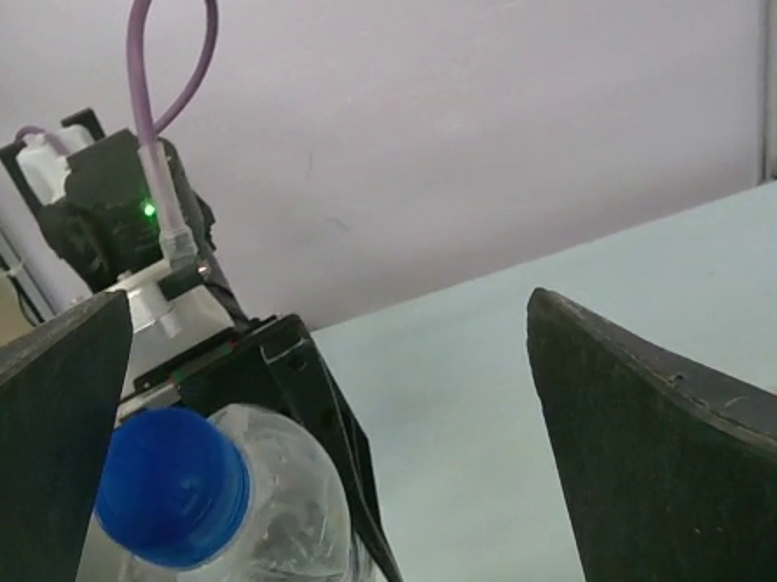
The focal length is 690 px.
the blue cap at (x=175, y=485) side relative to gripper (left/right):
left
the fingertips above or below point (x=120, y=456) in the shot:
above
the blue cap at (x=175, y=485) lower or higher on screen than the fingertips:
lower
